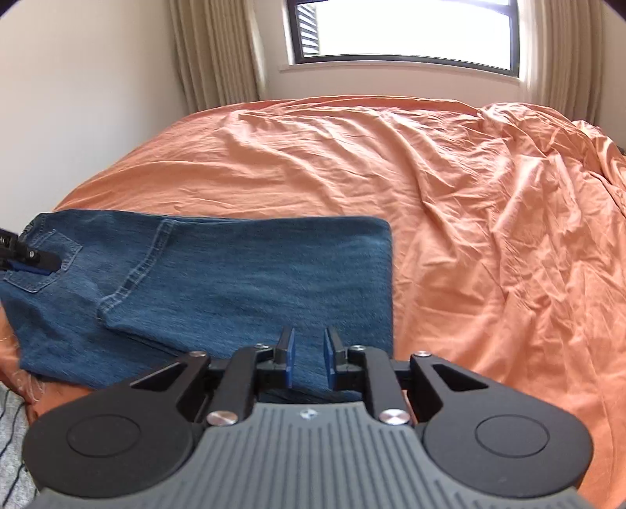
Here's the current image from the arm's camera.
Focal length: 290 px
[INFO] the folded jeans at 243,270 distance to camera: 27.9 cm
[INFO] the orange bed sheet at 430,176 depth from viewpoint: 39.4 cm
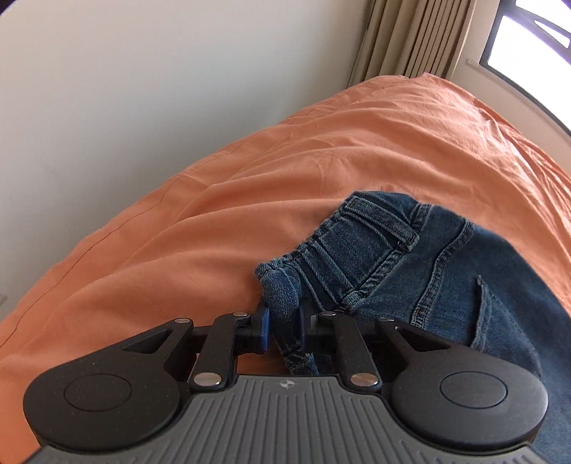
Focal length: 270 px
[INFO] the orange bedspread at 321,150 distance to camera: 25.2 cm
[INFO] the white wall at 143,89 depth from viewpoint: 47.8 cm
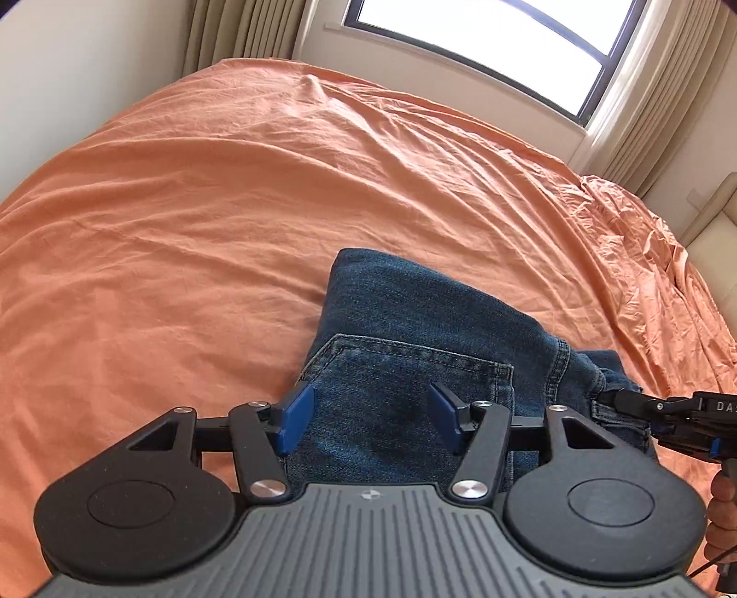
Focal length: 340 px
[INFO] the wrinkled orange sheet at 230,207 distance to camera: 31.0 cm
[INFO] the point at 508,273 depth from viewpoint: 39.8 cm
